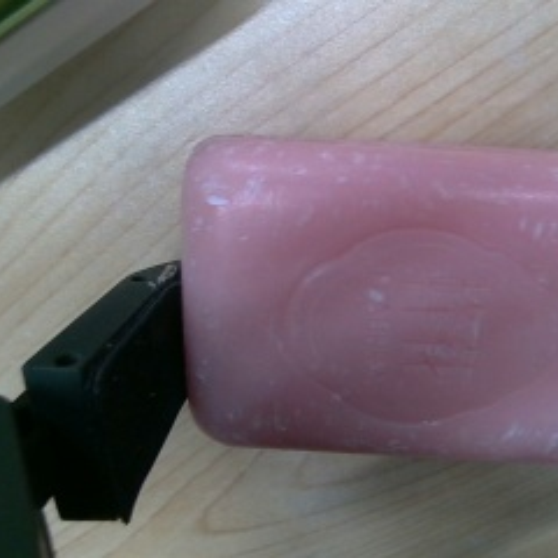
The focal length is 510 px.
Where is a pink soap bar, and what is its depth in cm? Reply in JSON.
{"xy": [426, 284], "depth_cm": 6.7}
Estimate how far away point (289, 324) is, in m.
0.07
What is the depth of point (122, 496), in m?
0.07
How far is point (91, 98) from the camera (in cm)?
9.7
